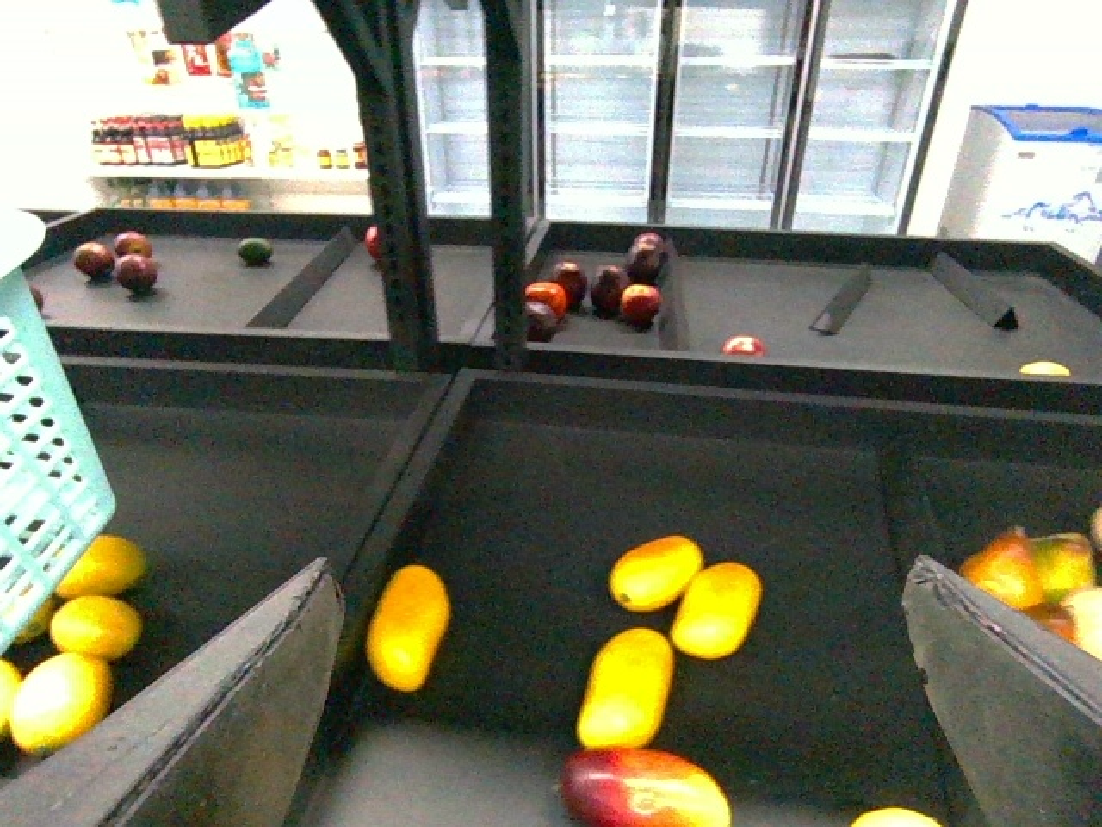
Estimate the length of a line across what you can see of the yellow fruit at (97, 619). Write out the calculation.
Real span ≈ 4.4 cm
Opposite edges: (90, 655), (102, 596)
Apparent span = √((102 - 90)² + (655 - 596)²) = 60 px
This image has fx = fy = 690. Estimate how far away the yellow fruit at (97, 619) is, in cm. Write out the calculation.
Depth = focal length · real span / apparent span = 690 · 4.4 / 60 = 50.6 cm
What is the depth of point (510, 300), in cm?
97.9
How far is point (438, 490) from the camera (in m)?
0.815
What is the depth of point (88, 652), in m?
0.505
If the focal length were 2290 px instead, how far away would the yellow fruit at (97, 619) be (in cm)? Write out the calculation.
Depth = focal length · real span / apparent span = 2290 · 4.4 / 60 = 167.9 cm
